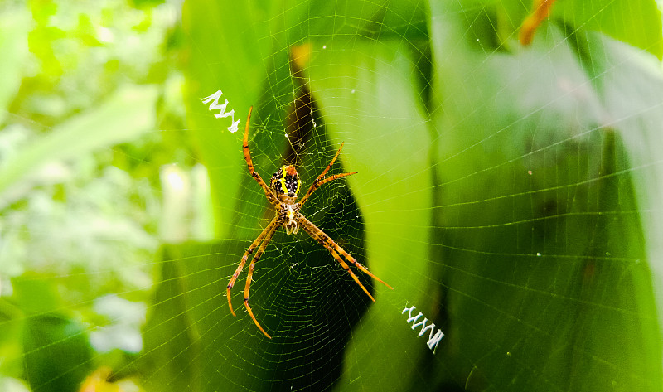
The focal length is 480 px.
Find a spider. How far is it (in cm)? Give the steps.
Pixel: (289, 220)
Edge pixels: (251, 106), (271, 336)
Apparent size = √((271 − 251)² + (336 − 106)²) = 231 px
Actual size ≈ 4.3 cm
Depth = focal length × actual size ÷ apparent size = 480 × 4.3 ÷ 231 = 8.9 cm
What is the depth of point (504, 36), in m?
0.072
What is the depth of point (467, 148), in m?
0.073
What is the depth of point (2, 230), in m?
0.071
